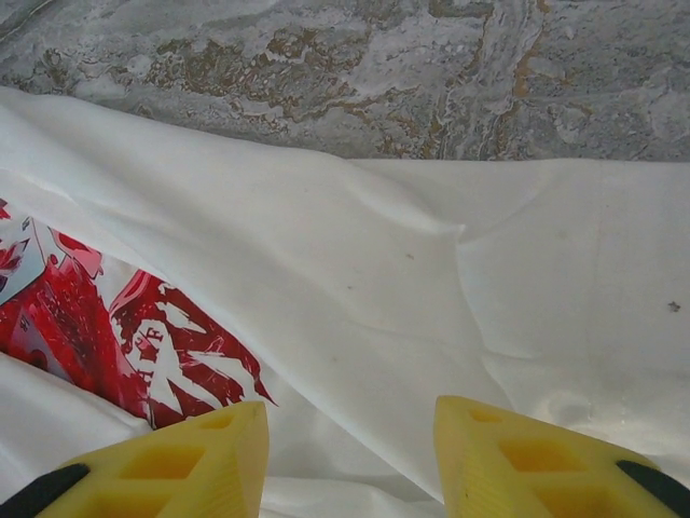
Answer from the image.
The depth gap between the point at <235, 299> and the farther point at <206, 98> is 0.038 metres.
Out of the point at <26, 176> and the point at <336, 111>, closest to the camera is the point at <336, 111>.
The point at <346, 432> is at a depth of 0.158 metres.
